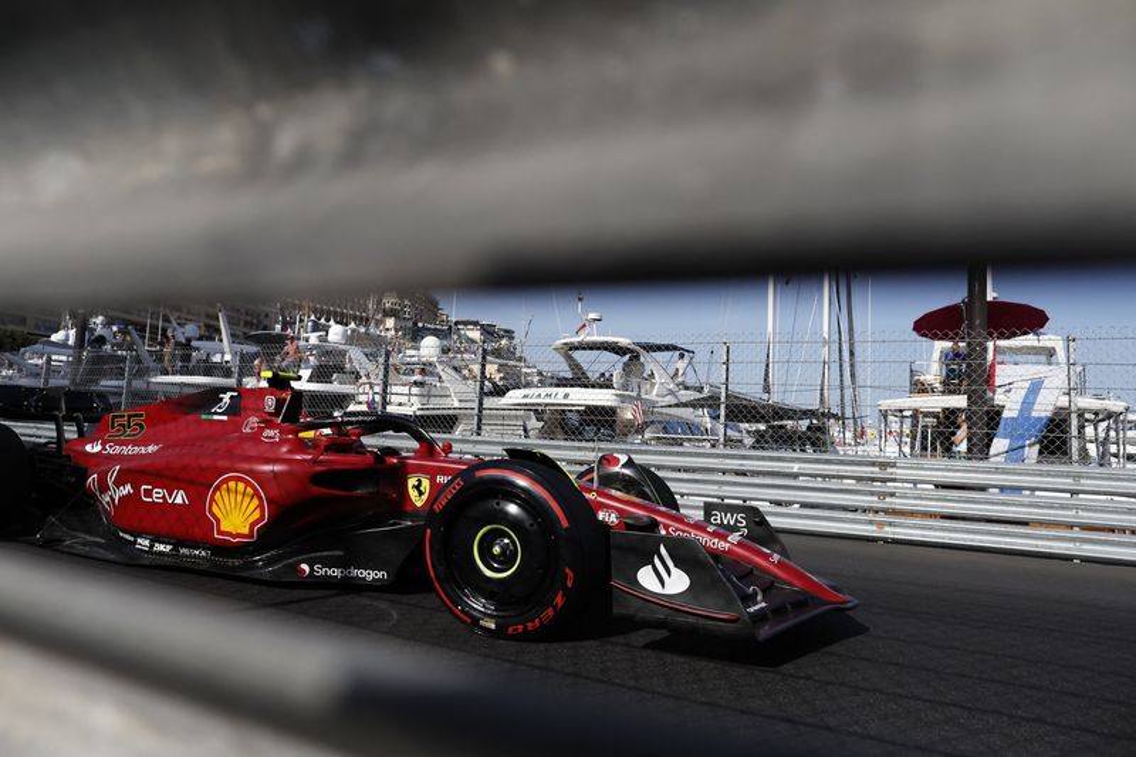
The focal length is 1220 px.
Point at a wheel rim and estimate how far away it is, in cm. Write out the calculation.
Position in the image: (500, 554)
Edges: (489, 493), (510, 615)
Size in the image = sqrt((510 - 489)**2 + (615 - 493)**2) = 124 px
Real size ~ 47.1 cm
Depth = focal length * real size / size in the image = 1220 * 47.1 / 124 = 463.4 cm
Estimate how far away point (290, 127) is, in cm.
201.7
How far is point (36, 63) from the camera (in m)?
2.16
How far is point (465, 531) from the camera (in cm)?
473.3
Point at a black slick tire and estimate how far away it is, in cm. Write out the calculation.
Position in the image: (516, 550)
Edges: (436, 496), (598, 607)
Size in the image = sqrt((598 - 436)**2 + (607 - 496)**2) = 196 px
Real size ~ 73.9 cm
Depth = focal length * real size / size in the image = 1220 * 73.9 / 196 = 460.0 cm
